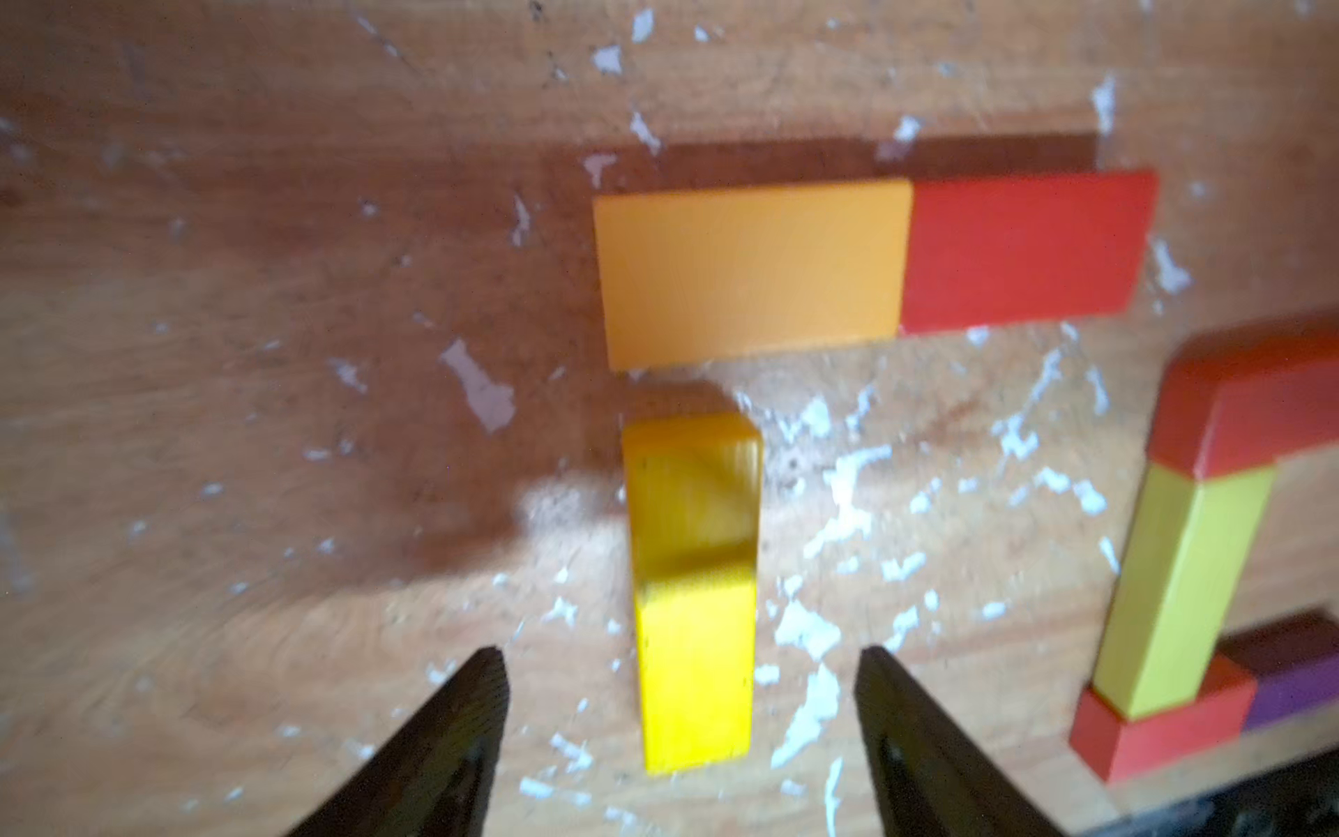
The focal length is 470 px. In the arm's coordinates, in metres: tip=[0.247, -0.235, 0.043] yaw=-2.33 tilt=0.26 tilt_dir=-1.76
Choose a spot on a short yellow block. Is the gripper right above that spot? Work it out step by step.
Short yellow block: at (691, 594)
Where the gripper would land: (663, 617)
Offset right in the image ≈ 0.006 m
Offset up in the image ≈ 0.006 m
Image right, in the arm's axes = (cos(yaw), sin(yaw)) = (cos(-2.33), sin(-2.33)) = (-0.688, -0.725)
Image up, in the arm's axes = (-sin(yaw), cos(yaw)) = (0.725, -0.688)
Move = offset right × image right + offset up × image up = 0.006 × (-0.688, -0.725) + 0.006 × (0.725, -0.688) = (0.000, -0.008) m
Target = tip + move = (0.247, -0.235) + (0.000, -0.008) = (0.247, -0.243) m
Distance to move = √(0.000² + (-0.008)²) = 0.008 m
Lined up (within 0.02 m)? 0.008 < 0.02, so yes
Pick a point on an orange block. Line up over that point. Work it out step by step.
Orange block: at (753, 271)
Where the gripper would land: (663, 617)
Offset right in the image ≈ 0.017 m
Offset up in the image ≈ 0.073 m
Image right, in the arm's axes = (cos(yaw), sin(yaw)) = (cos(-2.33), sin(-2.33)) = (-0.688, -0.725)
Image up, in the arm's axes = (-sin(yaw), cos(yaw)) = (0.725, -0.688)
Move = offset right × image right + offset up × image up = 0.017 × (-0.688, -0.725) + 0.073 × (0.725, -0.688) = (0.041, -0.063) m
Target = tip + move = (0.247, -0.235) + (0.041, -0.063) = (0.288, -0.298) m
Distance to move = √(0.041² + (-0.063)²) = 0.075 m
Lined up before the move (within 0.02 m)? 0.075 ≥ 0.02, so no
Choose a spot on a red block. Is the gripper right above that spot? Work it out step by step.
Red block: at (1022, 251)
Where the gripper would land: (663, 617)
Offset right in the image ≈ 0.076 m
Offset up in the image ≈ 0.075 m
Image right, in the arm's axes = (cos(yaw), sin(yaw)) = (cos(-2.33), sin(-2.33)) = (-0.688, -0.725)
Image up, in the arm's axes = (-sin(yaw), cos(yaw)) = (0.725, -0.688)
Move = offset right × image right + offset up × image up = 0.076 × (-0.688, -0.725) + 0.075 × (0.725, -0.688) = (0.002, -0.107) m
Target = tip + move = (0.247, -0.235) + (0.002, -0.107) = (0.249, -0.342) m
Distance to move = √(0.002² + (-0.107)²) = 0.107 m
Lined up (within 0.02 m)? 0.107 ≥ 0.02, so no
